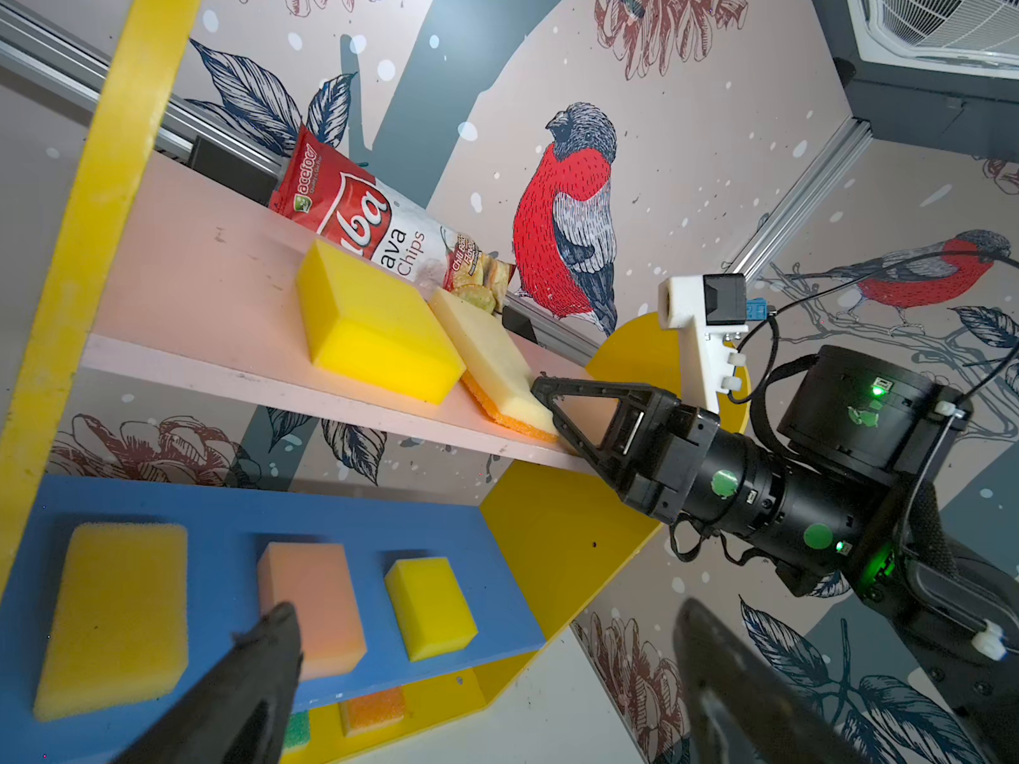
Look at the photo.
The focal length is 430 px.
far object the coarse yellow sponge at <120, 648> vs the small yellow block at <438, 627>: the small yellow block
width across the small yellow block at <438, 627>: 0.07 metres
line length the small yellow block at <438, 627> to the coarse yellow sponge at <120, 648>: 0.25 metres
